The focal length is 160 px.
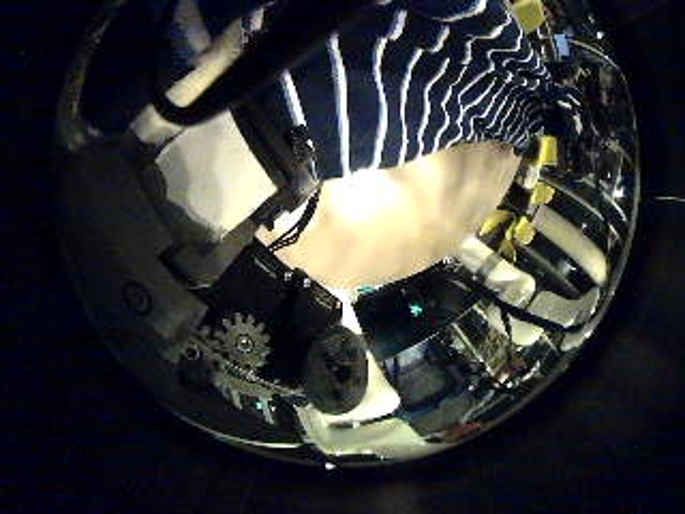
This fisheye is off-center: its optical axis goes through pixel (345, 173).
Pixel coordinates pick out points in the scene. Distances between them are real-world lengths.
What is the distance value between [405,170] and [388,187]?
31 mm

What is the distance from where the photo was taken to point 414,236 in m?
0.256

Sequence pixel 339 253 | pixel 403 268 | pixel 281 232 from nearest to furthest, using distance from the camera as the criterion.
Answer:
pixel 281 232, pixel 339 253, pixel 403 268

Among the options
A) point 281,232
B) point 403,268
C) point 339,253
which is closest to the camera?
point 281,232

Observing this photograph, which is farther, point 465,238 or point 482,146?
point 465,238

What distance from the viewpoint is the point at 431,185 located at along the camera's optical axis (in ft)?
0.731

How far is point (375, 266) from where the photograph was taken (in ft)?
0.840

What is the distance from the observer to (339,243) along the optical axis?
0.686 feet

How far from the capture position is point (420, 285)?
17.14 inches

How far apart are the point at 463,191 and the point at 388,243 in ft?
0.564

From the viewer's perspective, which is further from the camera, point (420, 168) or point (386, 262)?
point (386, 262)

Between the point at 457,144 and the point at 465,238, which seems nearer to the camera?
the point at 457,144

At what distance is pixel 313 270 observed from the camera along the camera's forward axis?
21.6cm

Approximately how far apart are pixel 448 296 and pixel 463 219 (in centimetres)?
32.0

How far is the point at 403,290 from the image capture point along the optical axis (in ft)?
1.306

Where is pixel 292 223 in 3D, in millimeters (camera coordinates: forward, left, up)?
(177, 61, -58)

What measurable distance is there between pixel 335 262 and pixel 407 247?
134mm

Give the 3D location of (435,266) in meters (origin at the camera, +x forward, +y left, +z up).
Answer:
(0.465, -0.313, -0.323)

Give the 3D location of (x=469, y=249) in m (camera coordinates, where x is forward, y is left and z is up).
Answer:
(0.396, -0.391, -0.239)

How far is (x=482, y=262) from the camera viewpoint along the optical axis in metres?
0.339

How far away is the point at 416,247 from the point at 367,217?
148 millimetres

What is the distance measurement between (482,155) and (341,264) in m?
0.318

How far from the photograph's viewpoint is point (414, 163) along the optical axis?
0.653 feet
